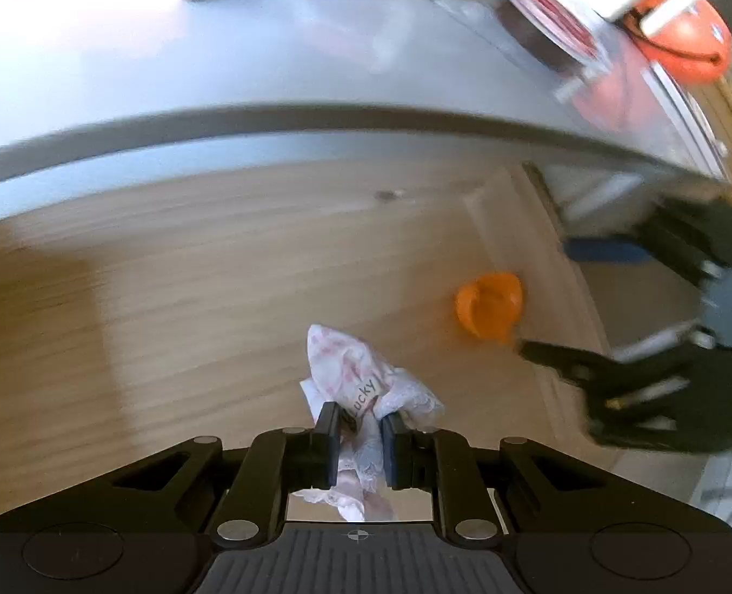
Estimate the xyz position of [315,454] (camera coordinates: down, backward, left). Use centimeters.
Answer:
(4.0, -9.6, 1.3)

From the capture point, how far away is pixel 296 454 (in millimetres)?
94

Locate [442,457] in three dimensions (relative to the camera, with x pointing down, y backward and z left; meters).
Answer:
(0.035, -0.083, -0.017)

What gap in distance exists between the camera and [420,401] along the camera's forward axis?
124 millimetres

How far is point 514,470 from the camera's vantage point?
75 millimetres

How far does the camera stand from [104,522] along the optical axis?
0.05 meters

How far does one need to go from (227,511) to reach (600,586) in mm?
62

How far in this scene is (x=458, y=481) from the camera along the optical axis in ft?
0.24

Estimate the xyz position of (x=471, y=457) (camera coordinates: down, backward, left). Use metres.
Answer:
(0.035, -0.082, -0.023)

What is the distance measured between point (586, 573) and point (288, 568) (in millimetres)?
44

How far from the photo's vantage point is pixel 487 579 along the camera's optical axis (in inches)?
1.72

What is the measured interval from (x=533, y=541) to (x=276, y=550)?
1.57 inches

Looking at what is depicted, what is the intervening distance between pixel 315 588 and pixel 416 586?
14 mm

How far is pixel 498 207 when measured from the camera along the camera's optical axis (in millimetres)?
317

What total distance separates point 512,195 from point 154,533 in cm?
32.0

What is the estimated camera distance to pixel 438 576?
0.150 ft

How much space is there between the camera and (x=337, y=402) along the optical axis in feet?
0.43
